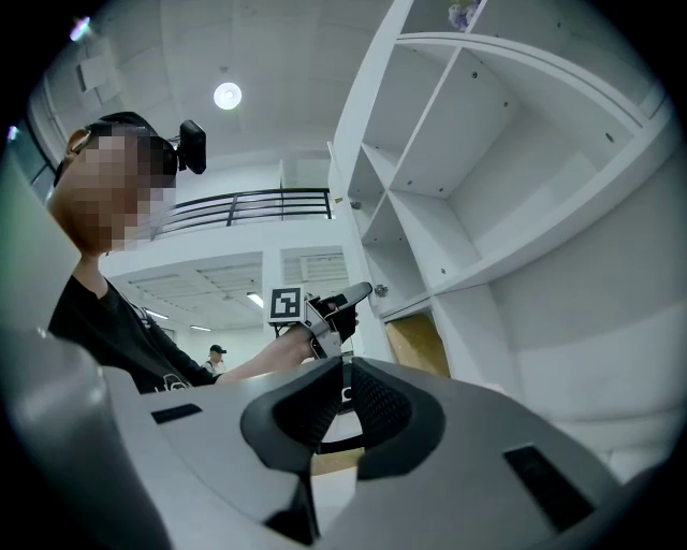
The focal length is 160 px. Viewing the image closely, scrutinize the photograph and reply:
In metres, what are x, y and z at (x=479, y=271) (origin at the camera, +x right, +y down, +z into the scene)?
(0.206, -0.008, 0.209)

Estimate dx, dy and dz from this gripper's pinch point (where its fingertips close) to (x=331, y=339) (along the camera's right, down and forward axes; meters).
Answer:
(-0.018, 0.058, 0.166)

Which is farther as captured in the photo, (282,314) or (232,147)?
(232,147)

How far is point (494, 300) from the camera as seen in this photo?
0.35 m

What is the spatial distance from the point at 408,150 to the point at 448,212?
0.798ft

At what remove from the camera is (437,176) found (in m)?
0.40

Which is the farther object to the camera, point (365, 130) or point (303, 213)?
point (303, 213)

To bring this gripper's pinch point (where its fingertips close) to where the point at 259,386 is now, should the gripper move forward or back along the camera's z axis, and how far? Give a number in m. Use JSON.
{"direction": "back", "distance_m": 0.042}

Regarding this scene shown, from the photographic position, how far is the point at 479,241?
394 millimetres

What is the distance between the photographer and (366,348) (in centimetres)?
155.3

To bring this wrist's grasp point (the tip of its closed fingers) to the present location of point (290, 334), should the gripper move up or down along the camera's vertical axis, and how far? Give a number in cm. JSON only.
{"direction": "down", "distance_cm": 5.1}

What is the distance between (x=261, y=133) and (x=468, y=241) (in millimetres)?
4053

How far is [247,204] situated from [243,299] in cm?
229.9

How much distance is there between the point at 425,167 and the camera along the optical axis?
36.4 centimetres

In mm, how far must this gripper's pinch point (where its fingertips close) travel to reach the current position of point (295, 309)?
171

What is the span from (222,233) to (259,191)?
43.14 inches

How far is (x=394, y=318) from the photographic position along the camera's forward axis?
48.6 centimetres

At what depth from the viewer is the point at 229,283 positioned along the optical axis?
2.85m

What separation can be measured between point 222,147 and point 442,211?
4.34 m

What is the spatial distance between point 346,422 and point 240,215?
288.2 centimetres

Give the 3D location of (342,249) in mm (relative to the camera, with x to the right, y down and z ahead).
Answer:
(-34, -338, 2035)

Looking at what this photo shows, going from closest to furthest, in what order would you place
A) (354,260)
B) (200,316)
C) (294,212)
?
(354,260) → (294,212) → (200,316)

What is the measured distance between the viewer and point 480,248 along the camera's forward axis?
1.291 feet

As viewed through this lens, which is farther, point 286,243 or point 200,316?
point 200,316

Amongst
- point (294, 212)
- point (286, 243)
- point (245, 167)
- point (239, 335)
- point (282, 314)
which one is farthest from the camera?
point (239, 335)

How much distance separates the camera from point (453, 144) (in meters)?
0.30

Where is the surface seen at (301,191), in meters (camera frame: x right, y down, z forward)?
(-0.779, -1.485, 2.601)
